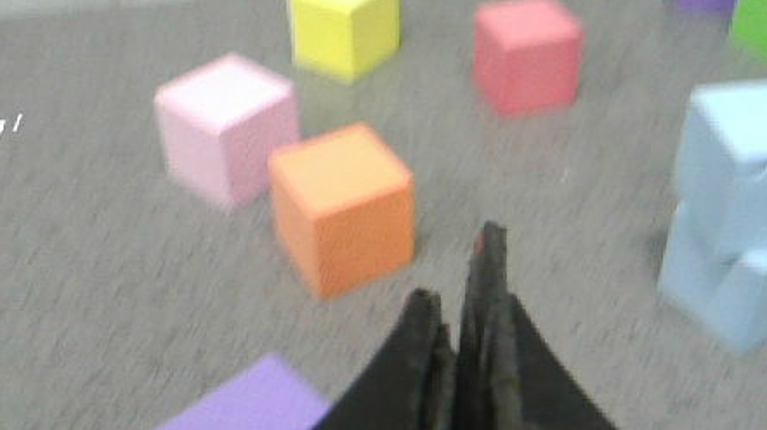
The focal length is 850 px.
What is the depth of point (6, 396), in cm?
41.1
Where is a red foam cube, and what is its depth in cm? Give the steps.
Location: (526, 35)
Opposite edges: (474, 55), (580, 55)
Apparent span = 580 - 474 = 106 px
Actual span: about 7.9 cm
Depth = focal length * actual span / apparent span = 850 * 7.9 / 106 = 63.3 cm
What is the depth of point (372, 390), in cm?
9.2
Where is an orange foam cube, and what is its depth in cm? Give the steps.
Location: (340, 189)
Opposite edges: (322, 136), (368, 280)
Apparent span = sqrt((368 - 322)^2 + (280 - 136)^2) = 151 px
Actual span: about 8.6 cm
Depth = focal length * actual span / apparent span = 850 * 8.6 / 151 = 48.4 cm
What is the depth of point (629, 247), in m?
0.511
